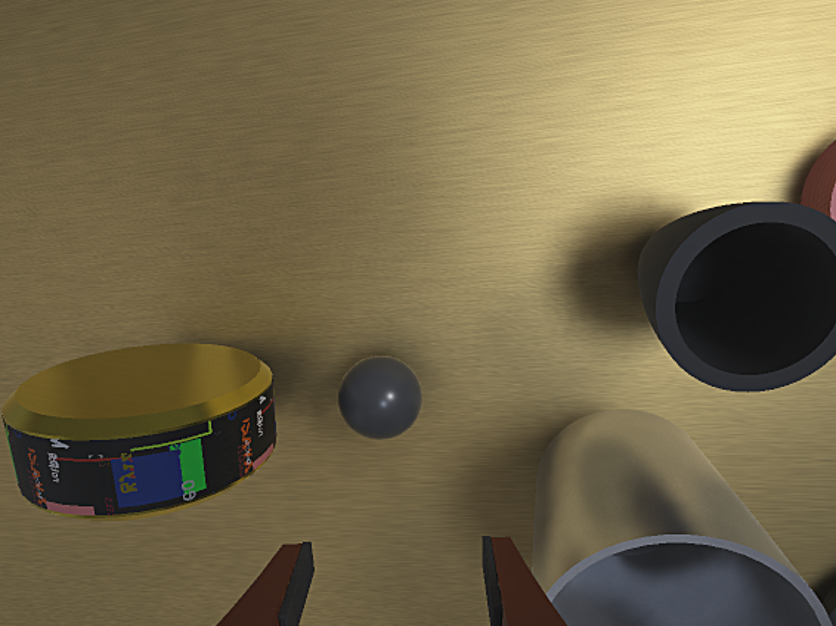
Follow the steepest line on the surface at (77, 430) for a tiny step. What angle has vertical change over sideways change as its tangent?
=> 44°
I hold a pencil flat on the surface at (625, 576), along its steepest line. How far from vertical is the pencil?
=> 3°
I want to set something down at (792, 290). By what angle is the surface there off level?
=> 84°
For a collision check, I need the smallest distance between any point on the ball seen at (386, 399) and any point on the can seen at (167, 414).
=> 2.4 centimeters
